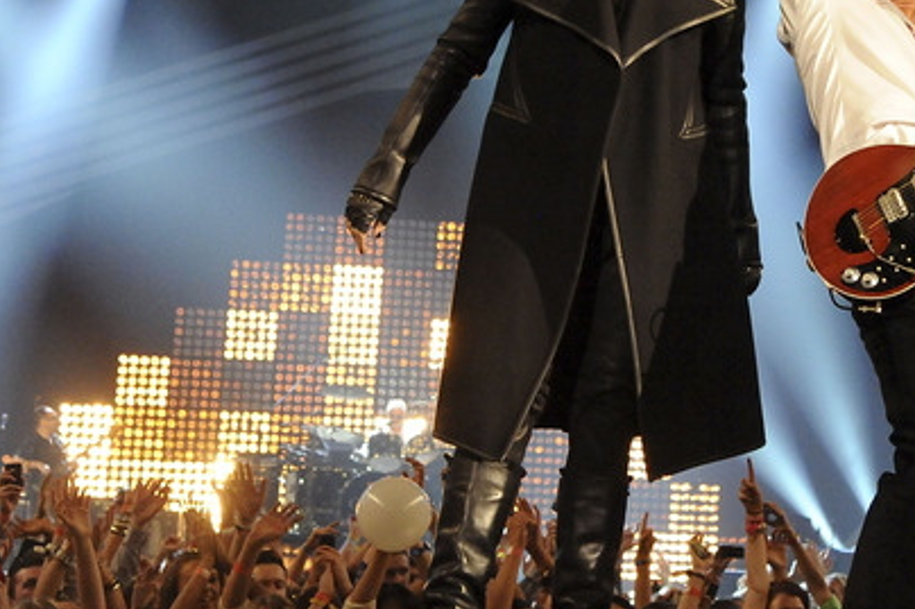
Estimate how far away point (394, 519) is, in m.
3.73
